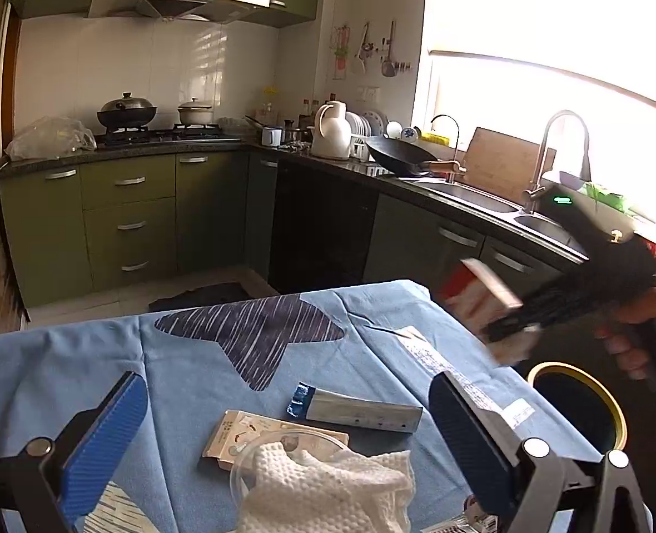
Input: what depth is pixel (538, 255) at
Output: about 75.0 cm
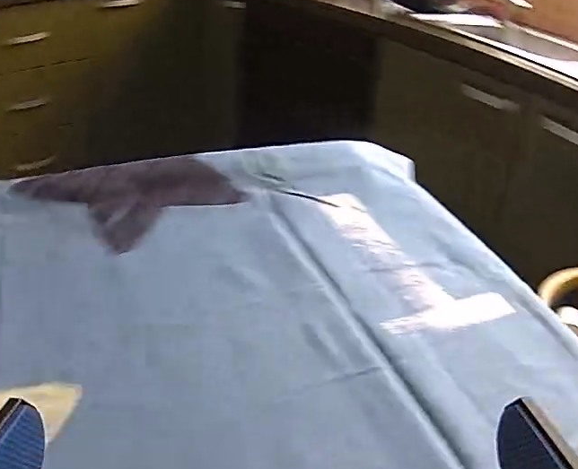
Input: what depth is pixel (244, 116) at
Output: about 176.1 cm
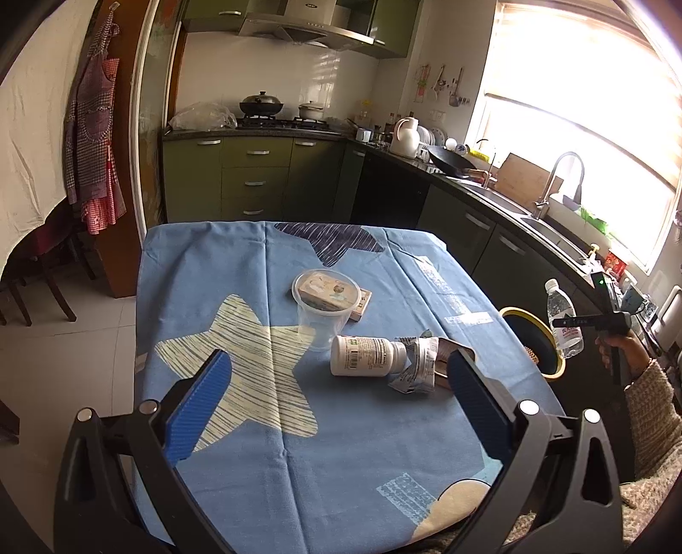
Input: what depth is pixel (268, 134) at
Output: about 146.7 cm
